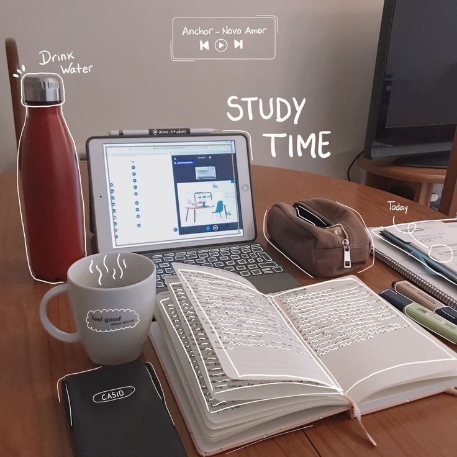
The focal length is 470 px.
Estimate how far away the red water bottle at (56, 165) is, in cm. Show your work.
Opposite edges: (34, 74), (59, 283)
Actual span across the line of sight: about 28.1 cm
Apparent span = sqrt((59 - 34)^2 + (283 - 74)^2) = 210 px
Depth = focal length * actual span / apparent span = 470 * 28.1 / 210 = 62.9 cm
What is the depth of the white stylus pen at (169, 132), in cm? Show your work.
Opposite edges: (108, 133), (215, 130)
Actual span across the line of sight: about 17.8 cm
Apparent span = sqrt((215 - 108)^2 + (133 - 130)^2) = 107 px
Depth = focal length * actual span / apparent span = 470 * 17.8 / 107 = 78.2 cm
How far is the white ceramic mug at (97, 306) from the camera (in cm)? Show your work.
Opposite edges: (39, 308), (154, 308)
Actual span across the line of sight: about 11.9 cm
Apparent span = 154 - 39 = 115 px
Depth = focal length * actual span / apparent span = 470 * 11.9 / 115 = 48.6 cm
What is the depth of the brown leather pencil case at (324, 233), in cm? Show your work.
Opposite edges: (266, 236), (370, 237)
Actual span across the line of sight: about 16.3 cm
Apparent span = sqrt((370 - 266)^2 + (237 - 236)^2) = 104 px
Depth = focal length * actual span / apparent span = 470 * 16.3 / 104 = 73.7 cm
